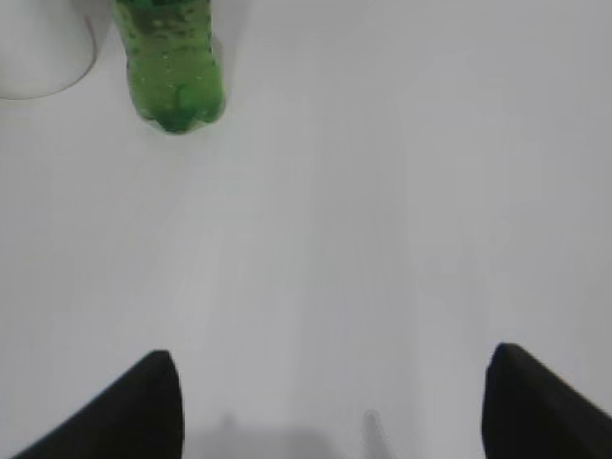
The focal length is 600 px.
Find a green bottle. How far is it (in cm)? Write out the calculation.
Location: (174, 72)
Edge pixels: (128, 70), (214, 55)
Size in the image = √((214 − 128)² + (70 − 55)²) = 87 px
Actual size ≈ 4.4 cm
Depth = focal length × actual size ÷ size in the image = 600 × 4.4 ÷ 87 = 30.3 cm
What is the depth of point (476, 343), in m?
0.284
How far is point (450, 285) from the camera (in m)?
0.301
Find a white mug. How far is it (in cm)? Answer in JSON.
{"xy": [26, 48], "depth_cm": 32.6}
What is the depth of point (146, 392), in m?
0.099
